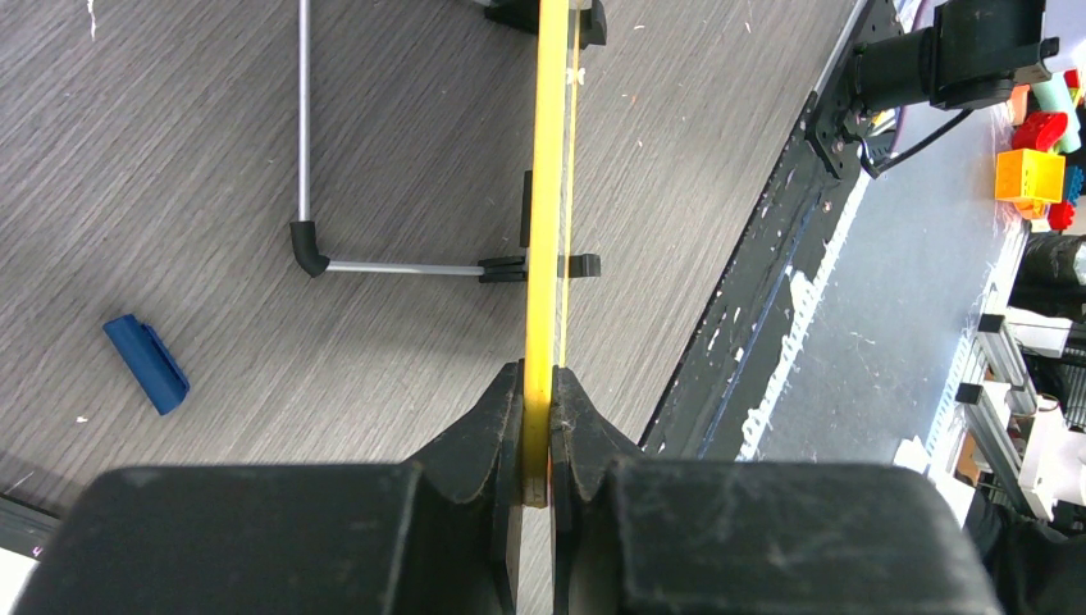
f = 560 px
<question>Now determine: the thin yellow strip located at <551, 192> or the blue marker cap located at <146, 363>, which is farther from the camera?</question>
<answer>The blue marker cap.</answer>
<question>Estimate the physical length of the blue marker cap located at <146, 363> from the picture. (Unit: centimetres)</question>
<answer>4.1 centimetres.</answer>
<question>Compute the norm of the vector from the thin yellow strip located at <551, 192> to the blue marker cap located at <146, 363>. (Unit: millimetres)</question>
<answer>196 millimetres.</answer>
